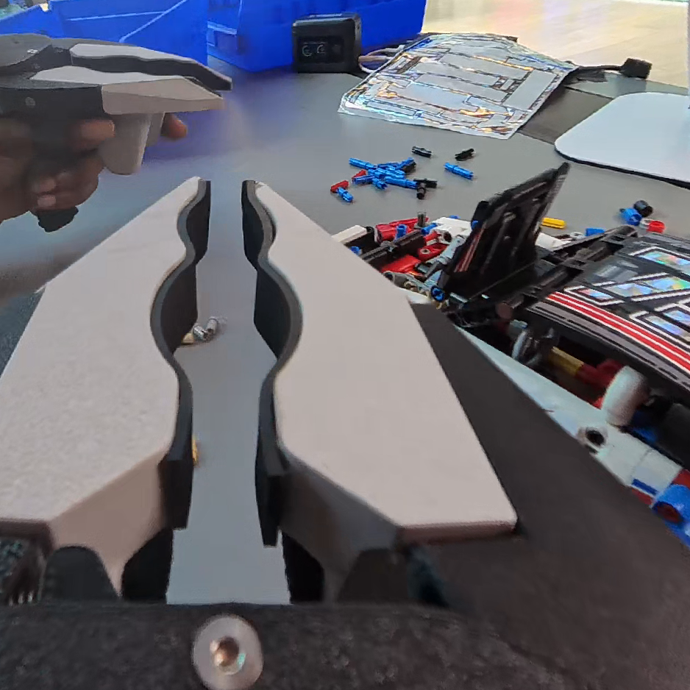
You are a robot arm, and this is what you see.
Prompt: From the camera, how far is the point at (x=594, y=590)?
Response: 2.7 inches

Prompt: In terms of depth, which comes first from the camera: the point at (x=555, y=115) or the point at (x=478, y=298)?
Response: the point at (x=478, y=298)

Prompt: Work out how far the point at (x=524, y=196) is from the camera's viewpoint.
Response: 8.9 inches

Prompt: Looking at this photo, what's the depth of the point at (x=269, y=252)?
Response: 4.1 inches

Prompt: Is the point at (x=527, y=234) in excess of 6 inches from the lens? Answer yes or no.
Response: yes

